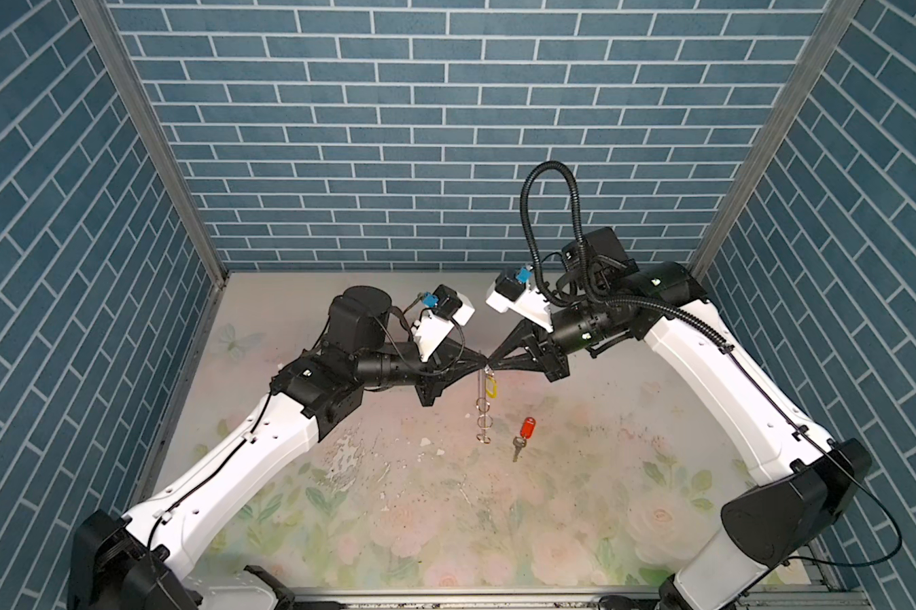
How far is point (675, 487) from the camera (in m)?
0.901
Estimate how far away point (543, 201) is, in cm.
111.1
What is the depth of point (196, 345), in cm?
115.9
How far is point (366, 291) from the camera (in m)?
0.589
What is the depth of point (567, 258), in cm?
62.9
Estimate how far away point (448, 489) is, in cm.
89.7
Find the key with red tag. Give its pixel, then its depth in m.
(526, 430), 0.965 m
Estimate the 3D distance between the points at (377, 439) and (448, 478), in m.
0.154
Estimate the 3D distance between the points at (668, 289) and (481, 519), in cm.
53.0
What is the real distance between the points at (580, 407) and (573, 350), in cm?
40.5
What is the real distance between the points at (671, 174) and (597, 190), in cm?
15.1
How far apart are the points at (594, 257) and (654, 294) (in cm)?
9.3
